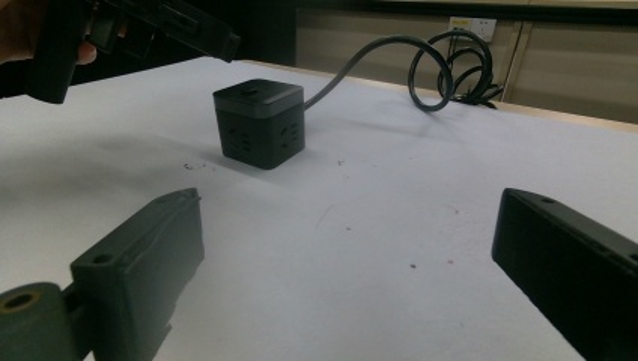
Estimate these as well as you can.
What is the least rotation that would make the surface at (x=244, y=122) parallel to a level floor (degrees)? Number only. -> 90
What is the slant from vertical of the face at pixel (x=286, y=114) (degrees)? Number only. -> 1
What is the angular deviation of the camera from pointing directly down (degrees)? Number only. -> 58
